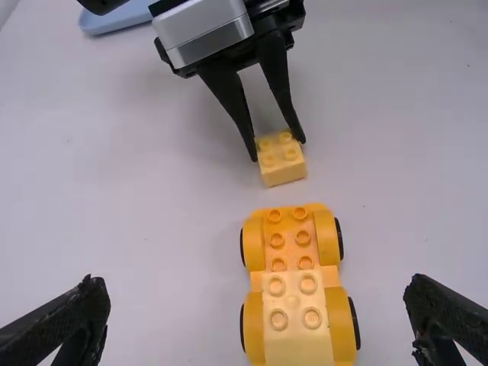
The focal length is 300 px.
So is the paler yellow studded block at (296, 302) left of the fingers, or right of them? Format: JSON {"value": "right"}
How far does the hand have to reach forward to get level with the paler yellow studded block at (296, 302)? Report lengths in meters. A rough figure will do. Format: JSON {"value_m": 0.04}
